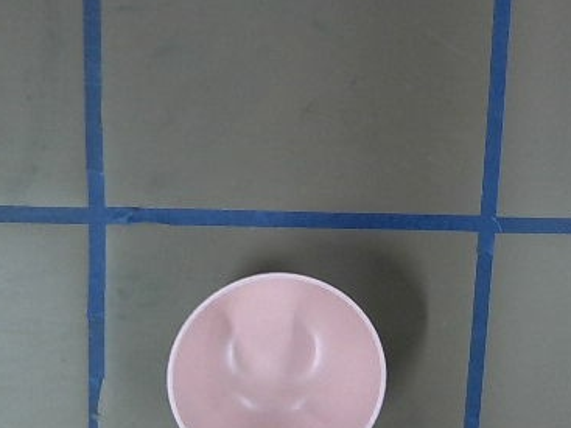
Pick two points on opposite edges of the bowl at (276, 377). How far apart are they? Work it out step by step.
Real span ≈ 11.8 cm
Opposite edges: (167, 377), (386, 377)
Apparent span = 386 − 167 = 219 px
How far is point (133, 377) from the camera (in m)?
0.437
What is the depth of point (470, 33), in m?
0.410
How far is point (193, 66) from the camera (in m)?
0.406
